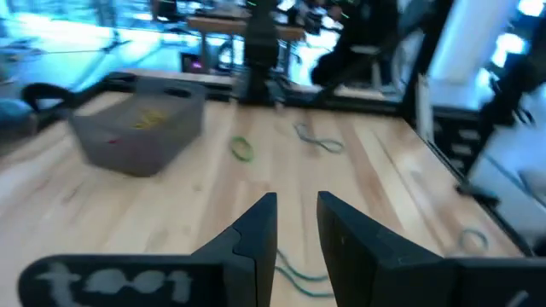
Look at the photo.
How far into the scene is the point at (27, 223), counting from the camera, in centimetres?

30.9 centimetres

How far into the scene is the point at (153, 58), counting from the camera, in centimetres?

353.7 centimetres

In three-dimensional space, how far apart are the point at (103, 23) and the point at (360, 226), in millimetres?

5430 millimetres

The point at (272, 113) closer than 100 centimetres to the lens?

yes

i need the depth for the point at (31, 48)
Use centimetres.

346.2 centimetres

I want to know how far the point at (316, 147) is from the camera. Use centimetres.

51.9 centimetres

